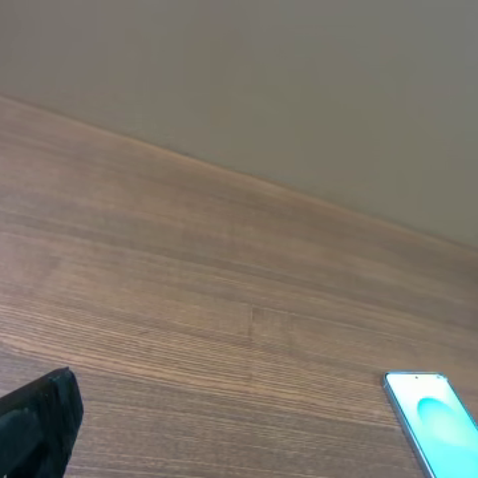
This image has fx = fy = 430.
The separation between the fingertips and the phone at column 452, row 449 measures 11.4 inches.
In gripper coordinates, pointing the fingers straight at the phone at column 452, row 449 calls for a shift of 4.7 inches to the right and 8.4 inches down.
